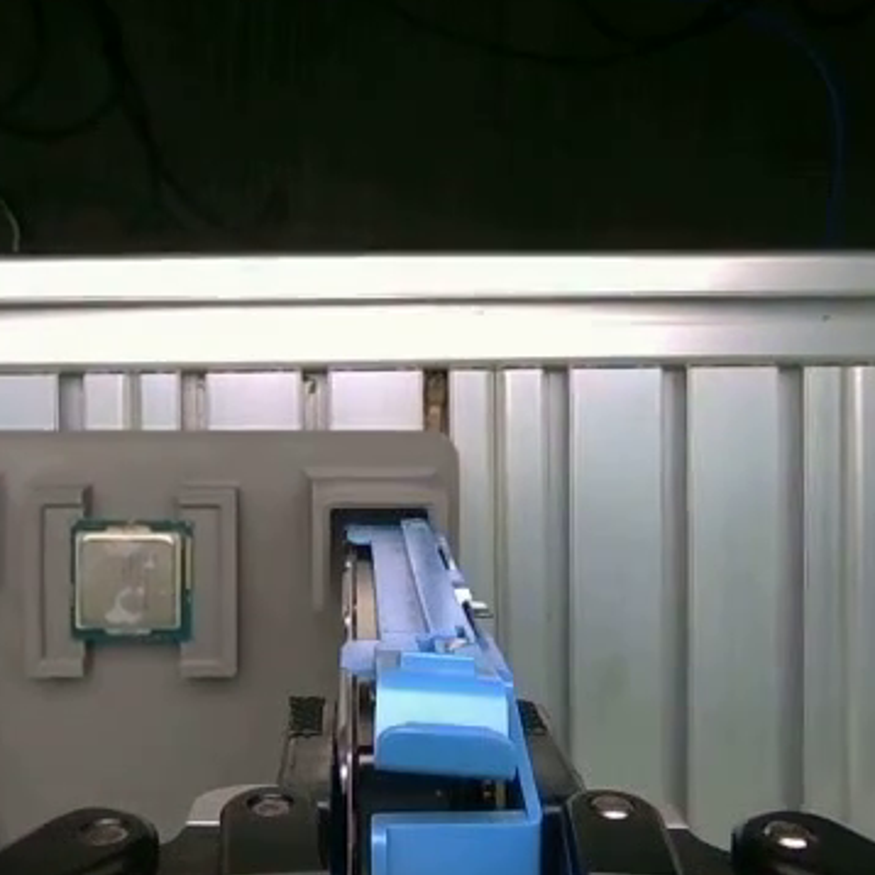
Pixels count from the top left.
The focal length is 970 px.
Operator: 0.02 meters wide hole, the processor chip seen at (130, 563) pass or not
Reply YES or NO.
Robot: NO
